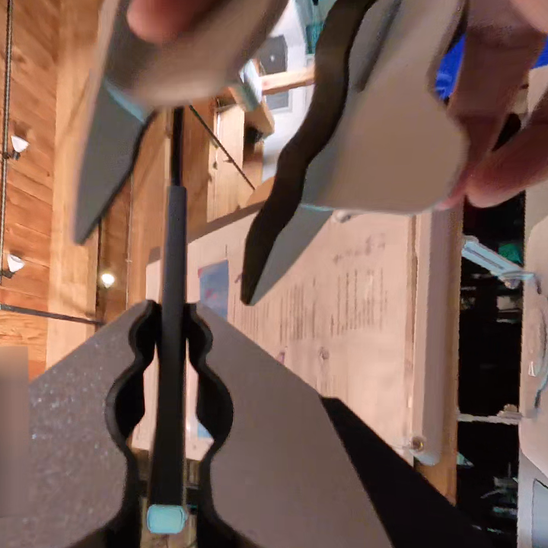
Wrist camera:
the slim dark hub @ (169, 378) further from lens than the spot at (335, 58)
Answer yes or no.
No.
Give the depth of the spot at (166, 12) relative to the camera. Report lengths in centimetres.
10.8
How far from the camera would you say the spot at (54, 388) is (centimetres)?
8.8
